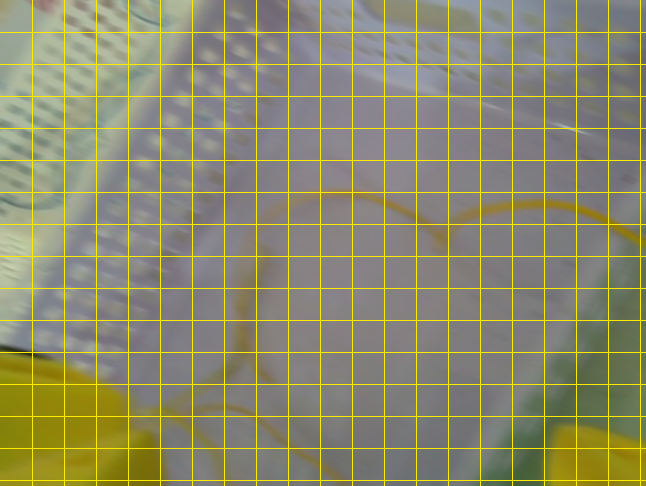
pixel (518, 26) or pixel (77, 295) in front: Pixel (518, 26)
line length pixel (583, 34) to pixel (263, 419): 8.9 in
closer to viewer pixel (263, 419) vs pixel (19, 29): Pixel (263, 419)
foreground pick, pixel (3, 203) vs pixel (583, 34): Pixel (583, 34)
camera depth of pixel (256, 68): 12.8 in
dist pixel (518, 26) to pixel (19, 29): 22.5 in
